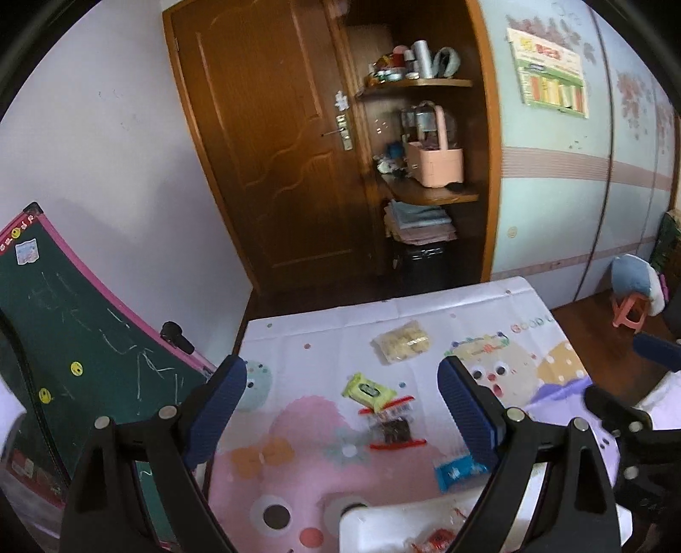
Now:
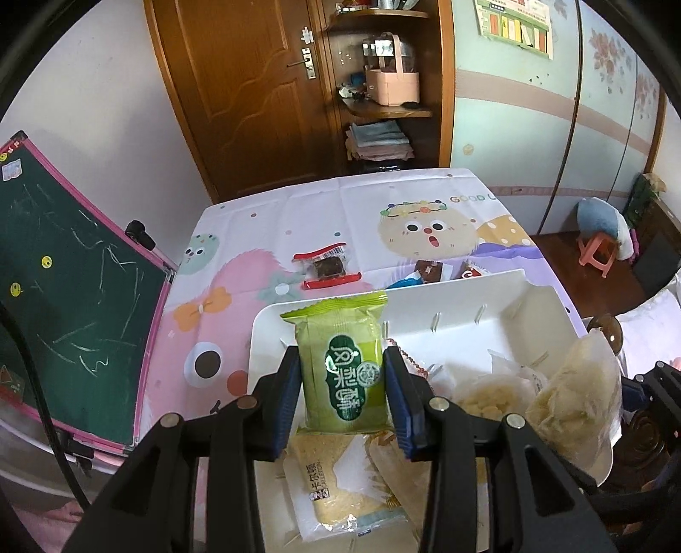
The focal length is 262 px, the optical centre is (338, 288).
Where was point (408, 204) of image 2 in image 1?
[472, 341]
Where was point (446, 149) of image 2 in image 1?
[492, 236]
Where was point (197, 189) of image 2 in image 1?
[231, 264]
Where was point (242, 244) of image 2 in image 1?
[299, 386]
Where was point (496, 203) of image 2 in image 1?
[553, 326]
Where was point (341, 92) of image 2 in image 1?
[380, 167]
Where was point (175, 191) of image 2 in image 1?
[209, 266]
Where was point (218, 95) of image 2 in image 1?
[252, 164]
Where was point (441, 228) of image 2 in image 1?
[504, 372]
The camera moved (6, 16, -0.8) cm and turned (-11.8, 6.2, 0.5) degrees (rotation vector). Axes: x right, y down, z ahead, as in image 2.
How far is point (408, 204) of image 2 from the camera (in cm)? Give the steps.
In image 1: (472, 341)
Lens distortion: too large to triangulate
Estimated depth ≈ 46.2 cm
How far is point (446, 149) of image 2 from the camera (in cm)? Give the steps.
In image 1: (492, 236)
Lens distortion: too large to triangulate
Estimated depth ≈ 83.2 cm
